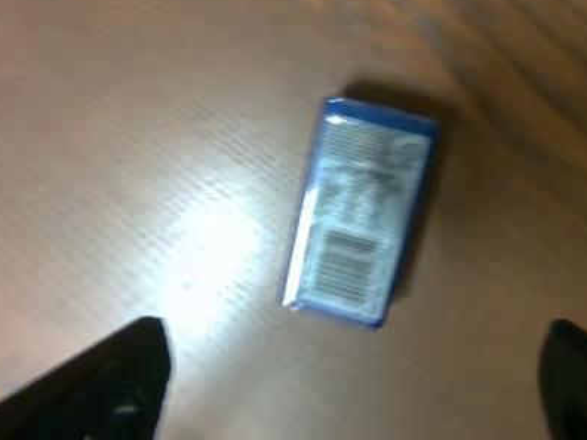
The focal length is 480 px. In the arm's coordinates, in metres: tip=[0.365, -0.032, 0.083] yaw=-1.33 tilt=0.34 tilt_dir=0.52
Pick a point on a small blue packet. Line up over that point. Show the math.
Small blue packet: at (374, 141)
Spot straight below the gripper: (367, 243)
Offset right in the picture ~ 0.002 m
Offset up in the picture ~ 0.036 m
Picture right, in the arm's axes = (cos(yaw), sin(yaw)) = (cos(-1.33), sin(-1.33)) = (0.238, -0.971)
Picture up, in the arm's axes = (-sin(yaw), cos(yaw)) = (0.971, 0.238)
Move = offset right * picture right + offset up * picture up = 0.002 * (0.238, -0.971) + 0.036 * (0.971, 0.238) = (0.035, 0.007) m
Goal = tip + move = (0.365, -0.032) + (0.035, 0.007) = (0.400, -0.025) m
Distance to move = sqrt(0.035**2 + 0.007**2) = 0.036 m
Lined up before the move (within 0.02 m)? 0.036 >= 0.02, so no
